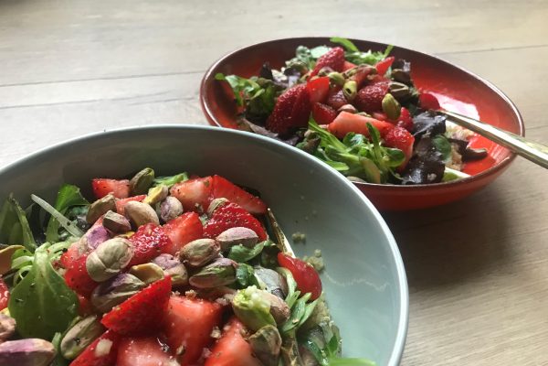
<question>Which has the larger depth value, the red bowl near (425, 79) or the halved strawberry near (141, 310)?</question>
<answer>The red bowl</answer>
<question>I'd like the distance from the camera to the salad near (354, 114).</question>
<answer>46.6 cm</answer>
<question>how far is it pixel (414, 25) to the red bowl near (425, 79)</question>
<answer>15.3 cm</answer>
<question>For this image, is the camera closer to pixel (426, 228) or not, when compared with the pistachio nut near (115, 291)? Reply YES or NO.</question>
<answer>NO</answer>
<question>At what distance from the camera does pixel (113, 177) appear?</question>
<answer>38.8 cm</answer>
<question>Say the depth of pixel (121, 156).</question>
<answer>38.4 cm</answer>
